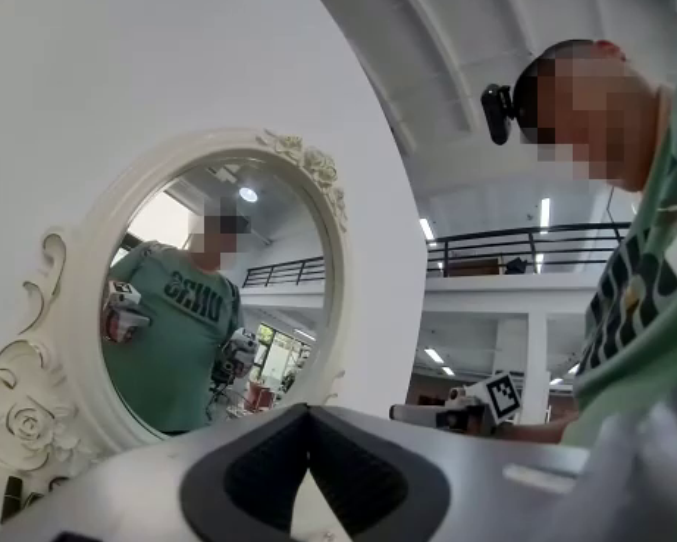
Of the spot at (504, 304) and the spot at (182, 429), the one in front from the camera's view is the spot at (182, 429).
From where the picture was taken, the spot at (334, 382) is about 49.9 cm away.
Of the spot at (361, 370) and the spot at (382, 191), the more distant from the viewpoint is the spot at (382, 191).
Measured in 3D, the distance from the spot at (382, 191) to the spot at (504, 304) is 267.6 cm.
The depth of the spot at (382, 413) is 77.3 cm.
